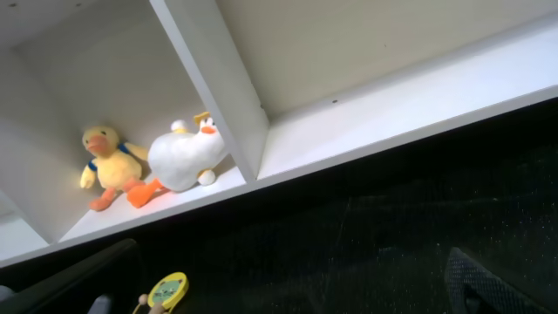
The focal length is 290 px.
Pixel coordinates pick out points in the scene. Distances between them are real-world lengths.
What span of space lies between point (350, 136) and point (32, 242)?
515 millimetres

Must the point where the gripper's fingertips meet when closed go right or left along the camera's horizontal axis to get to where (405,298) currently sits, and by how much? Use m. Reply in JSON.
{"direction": "right", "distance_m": 0.108}

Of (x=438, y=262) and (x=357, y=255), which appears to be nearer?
(x=438, y=262)

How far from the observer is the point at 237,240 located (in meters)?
0.391

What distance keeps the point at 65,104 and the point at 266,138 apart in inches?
13.14

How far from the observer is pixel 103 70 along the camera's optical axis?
42.9cm

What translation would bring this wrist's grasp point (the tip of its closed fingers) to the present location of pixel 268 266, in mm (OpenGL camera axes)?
(-11, -93, -231)

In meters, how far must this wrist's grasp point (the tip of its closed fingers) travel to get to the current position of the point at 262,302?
0.226

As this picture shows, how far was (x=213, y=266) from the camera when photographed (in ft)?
1.209

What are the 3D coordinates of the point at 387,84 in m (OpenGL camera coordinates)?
(0.161, 0.111, -0.417)

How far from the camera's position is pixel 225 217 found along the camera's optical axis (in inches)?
17.72

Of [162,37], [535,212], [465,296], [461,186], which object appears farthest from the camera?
[162,37]

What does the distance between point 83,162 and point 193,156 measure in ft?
0.860

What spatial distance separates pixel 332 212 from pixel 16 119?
0.451 metres

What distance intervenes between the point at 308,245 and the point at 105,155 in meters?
0.345

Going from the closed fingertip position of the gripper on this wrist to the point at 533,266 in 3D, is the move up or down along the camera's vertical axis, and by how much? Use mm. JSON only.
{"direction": "down", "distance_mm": 54}

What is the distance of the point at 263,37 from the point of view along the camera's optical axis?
16.95 inches

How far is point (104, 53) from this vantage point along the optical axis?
1.366 ft

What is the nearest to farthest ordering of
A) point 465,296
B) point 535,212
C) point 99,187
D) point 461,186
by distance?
point 465,296
point 535,212
point 461,186
point 99,187

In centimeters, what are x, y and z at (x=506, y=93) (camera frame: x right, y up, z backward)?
(21.9, 6.3, -27.1)

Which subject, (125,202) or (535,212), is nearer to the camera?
(535,212)

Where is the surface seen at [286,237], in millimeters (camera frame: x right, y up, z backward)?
(11, -98, -357)

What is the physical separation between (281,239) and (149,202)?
0.611ft

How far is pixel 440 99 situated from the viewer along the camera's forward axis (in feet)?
1.021

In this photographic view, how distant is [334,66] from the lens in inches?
17.73

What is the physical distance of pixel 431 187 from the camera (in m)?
0.329

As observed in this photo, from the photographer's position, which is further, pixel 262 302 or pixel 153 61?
pixel 153 61
